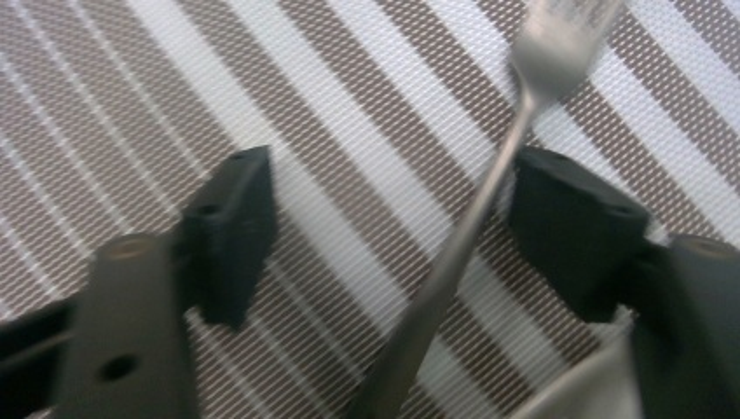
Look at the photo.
(1) Estimate the distance from the camera to the spot at 220,311. A rough figure will do.
Solution: 3 in.
(2) Report the depth value at the fork located at 475,227. A rough figure will do.
Solution: 4 in.
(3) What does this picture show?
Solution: A metal utensil with tines lies on a striped woven surface between the dark fingers of a gripper, with part of a pale object at the lower right.
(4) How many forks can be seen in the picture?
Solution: There is one fork.
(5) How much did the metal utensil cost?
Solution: Can't tell from the photo.
